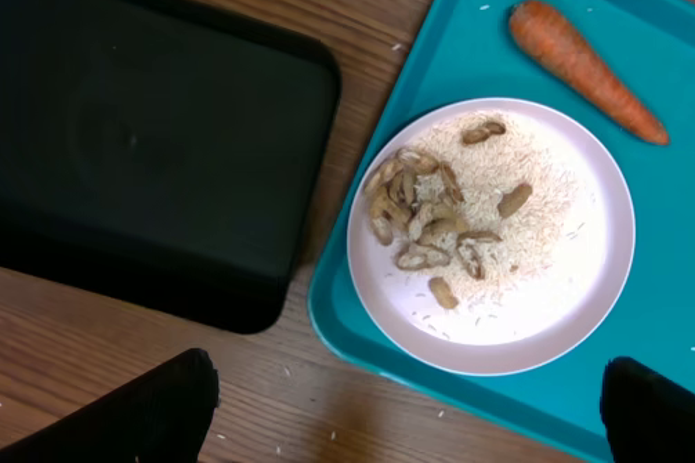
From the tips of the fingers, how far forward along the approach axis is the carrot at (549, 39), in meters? 0.207
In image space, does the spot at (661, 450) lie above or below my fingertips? below
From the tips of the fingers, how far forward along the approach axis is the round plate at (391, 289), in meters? 0.187
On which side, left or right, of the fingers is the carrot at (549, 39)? right
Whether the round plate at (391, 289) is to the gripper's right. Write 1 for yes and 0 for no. 0
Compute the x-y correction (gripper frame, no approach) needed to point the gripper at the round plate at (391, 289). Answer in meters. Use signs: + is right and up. [-0.013, -0.112]
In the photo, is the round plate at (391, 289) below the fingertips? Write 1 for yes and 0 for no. 0
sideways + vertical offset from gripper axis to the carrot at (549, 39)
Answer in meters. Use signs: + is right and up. [0.081, 0.050]
